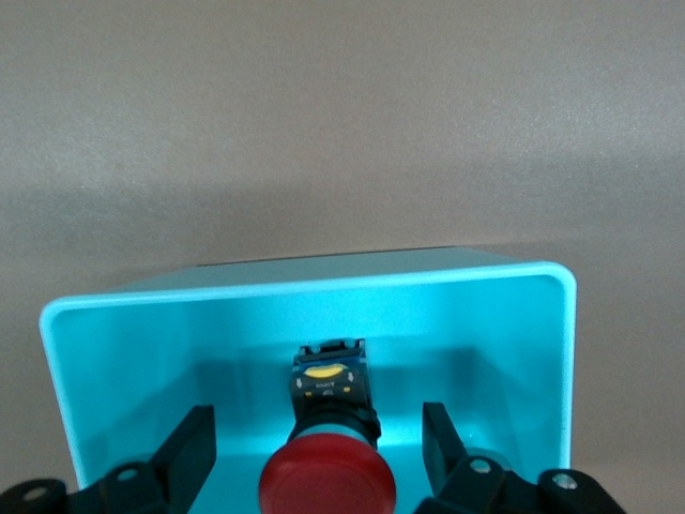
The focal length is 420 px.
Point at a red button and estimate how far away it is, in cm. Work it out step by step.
Position in the image: (324, 473)
Endpoints: (262, 473), (391, 473)
Apparent size = 391 - 262 = 129 px
Physical size ≈ 3.5 cm
Distance = focal length × physical size / apparent size = 420 × 3.5 / 129 = 11.4 cm
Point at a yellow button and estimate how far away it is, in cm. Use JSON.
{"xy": [317, 372], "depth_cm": 14.7}
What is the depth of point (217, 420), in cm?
19.4
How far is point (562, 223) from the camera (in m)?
0.175
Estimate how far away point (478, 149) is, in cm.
17.0
